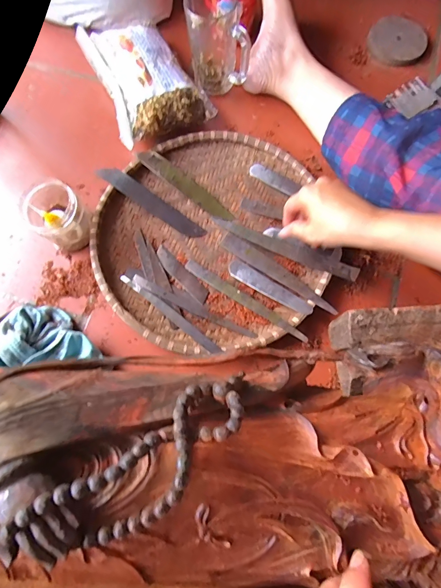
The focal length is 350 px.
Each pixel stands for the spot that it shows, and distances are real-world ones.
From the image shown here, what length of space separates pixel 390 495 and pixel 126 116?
0.562 meters

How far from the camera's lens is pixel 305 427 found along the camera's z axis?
9.67 inches

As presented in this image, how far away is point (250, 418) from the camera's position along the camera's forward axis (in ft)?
0.822

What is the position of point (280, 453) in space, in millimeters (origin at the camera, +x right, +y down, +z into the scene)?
(41, 110, 240)

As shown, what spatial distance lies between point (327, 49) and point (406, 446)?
0.693m

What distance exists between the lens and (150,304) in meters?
0.487

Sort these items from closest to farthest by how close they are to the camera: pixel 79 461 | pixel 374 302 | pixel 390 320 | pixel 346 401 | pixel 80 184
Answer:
pixel 79 461 < pixel 346 401 < pixel 390 320 < pixel 374 302 < pixel 80 184

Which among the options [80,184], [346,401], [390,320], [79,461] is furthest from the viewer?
[80,184]

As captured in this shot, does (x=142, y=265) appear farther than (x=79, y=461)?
Yes

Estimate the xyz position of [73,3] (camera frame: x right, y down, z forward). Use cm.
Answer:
(-25.8, -50.9, 61.4)

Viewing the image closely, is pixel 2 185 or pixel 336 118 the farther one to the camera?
pixel 2 185

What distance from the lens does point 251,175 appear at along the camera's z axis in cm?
55.4

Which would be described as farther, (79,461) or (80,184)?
(80,184)

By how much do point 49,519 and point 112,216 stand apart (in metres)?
0.419

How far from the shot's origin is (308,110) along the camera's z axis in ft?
1.799

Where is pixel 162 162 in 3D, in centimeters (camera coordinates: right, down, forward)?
(-8.9, -20.2, 53.7)

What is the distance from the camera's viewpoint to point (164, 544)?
21.2cm

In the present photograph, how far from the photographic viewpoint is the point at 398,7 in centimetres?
62.6

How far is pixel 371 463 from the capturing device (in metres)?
0.240

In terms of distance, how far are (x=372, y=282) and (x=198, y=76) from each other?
1.427 feet

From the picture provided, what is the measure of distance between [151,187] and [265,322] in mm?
277

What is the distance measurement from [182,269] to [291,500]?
0.342 meters

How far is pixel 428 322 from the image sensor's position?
15.95 inches
